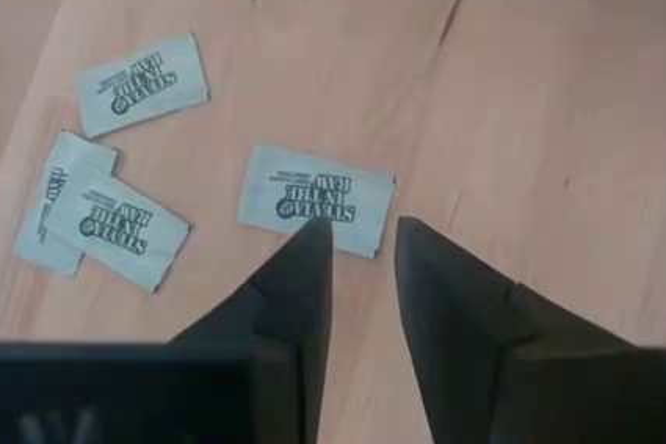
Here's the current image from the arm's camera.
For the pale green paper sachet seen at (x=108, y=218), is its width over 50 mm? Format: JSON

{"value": false}

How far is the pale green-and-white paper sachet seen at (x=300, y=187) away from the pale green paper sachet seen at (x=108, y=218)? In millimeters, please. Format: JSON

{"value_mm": 88}

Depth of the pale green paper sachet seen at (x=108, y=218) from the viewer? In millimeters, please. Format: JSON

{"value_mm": 228}

